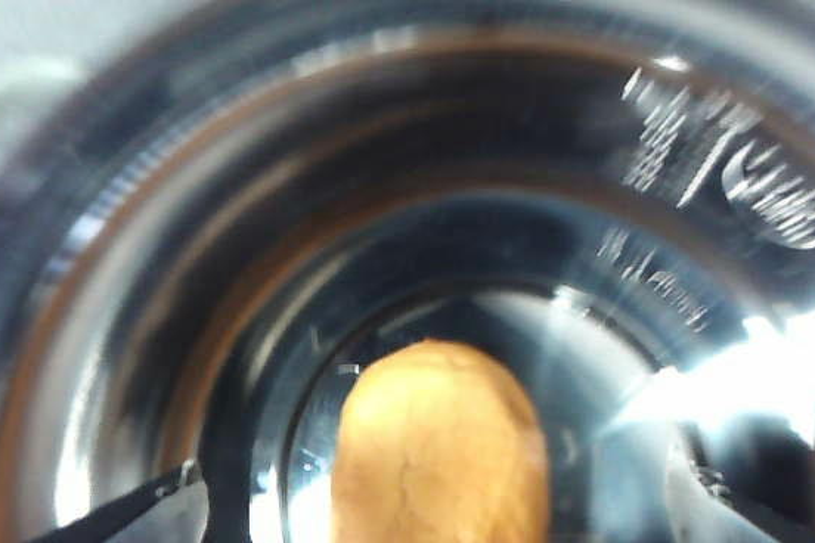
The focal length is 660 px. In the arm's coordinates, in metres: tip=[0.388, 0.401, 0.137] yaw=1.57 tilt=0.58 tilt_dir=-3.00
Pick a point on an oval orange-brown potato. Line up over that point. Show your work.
Oval orange-brown potato: at (433, 509)
Where the gripper would land: (440, 480)
Offset right in the picture ≈ 0.000 m
Offset up in the picture ≈ -0.005 m
Picture right, in the arm's axes = (cos(yaw), sin(yaw)) = (cos(1.57), sin(1.57)) = (0.001, 1.000)
Picture up, in the arm's axes = (-sin(yaw), cos(yaw)) = (-1.000, 0.001)
Move = offset right * picture right + offset up * picture up = 0.000 * (0.001, 1.000) + (-0.005) * (-1.000, 0.001) = (0.005, 0.000) m
Target = tip + move = (0.388, 0.401) + (0.005, 0.000) = (0.393, 0.401) m
Length of the move = sqrt(0.005^2 + 0.000^2) = 0.005 m
Lined up before moving (within 0.02 m)? 0.005 < 0.02, so yes
